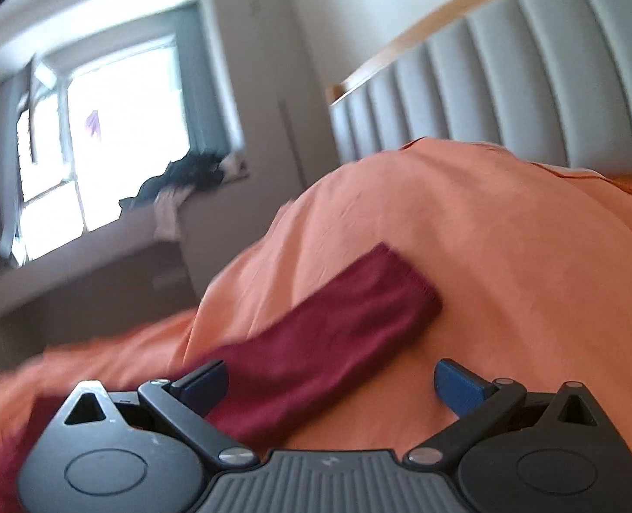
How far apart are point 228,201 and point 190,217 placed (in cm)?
21.7

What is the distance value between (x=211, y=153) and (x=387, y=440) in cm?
189.3

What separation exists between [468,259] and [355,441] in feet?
0.427

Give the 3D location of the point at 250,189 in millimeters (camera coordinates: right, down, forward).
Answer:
(-356, -370, 1715)

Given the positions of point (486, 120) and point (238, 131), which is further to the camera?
point (238, 131)

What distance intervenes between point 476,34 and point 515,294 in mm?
739

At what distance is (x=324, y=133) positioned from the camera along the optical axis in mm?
1830

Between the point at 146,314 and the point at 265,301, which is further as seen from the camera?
the point at 146,314

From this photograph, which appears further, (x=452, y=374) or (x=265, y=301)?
(x=265, y=301)

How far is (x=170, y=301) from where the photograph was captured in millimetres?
2071

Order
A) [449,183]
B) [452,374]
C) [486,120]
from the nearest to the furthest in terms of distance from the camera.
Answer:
[452,374] → [449,183] → [486,120]

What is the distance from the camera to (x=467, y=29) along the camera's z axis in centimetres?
58.3

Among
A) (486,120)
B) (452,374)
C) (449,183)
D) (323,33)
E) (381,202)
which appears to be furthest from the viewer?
(323,33)

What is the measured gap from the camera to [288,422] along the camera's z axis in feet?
0.512

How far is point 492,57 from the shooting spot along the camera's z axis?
544 millimetres

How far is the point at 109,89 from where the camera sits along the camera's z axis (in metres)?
2.070

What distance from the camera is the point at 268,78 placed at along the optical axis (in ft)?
5.556

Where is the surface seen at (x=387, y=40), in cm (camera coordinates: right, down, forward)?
(29.4, -95.5, 115.1)

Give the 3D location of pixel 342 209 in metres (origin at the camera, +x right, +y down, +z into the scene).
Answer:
(0.030, -0.055, 0.369)

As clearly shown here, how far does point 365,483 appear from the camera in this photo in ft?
0.158

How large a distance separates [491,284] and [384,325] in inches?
2.70

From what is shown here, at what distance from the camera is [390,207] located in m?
0.291

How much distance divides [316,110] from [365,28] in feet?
2.101
